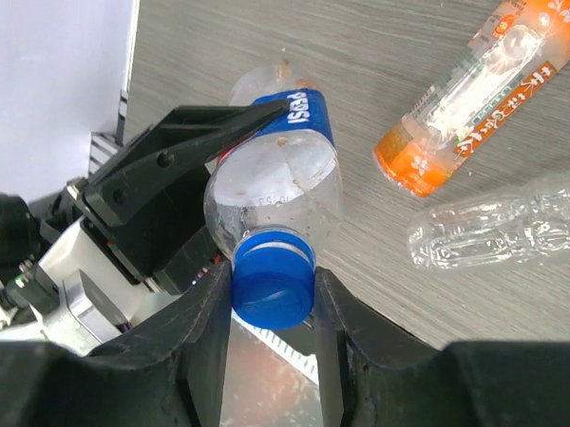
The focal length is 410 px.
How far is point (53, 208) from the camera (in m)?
0.271
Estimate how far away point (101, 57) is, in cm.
65.4
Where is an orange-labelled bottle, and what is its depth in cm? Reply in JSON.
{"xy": [484, 91], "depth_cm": 28.8}
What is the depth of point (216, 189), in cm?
19.3
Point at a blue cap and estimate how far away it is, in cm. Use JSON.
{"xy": [273, 275], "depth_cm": 13.9}
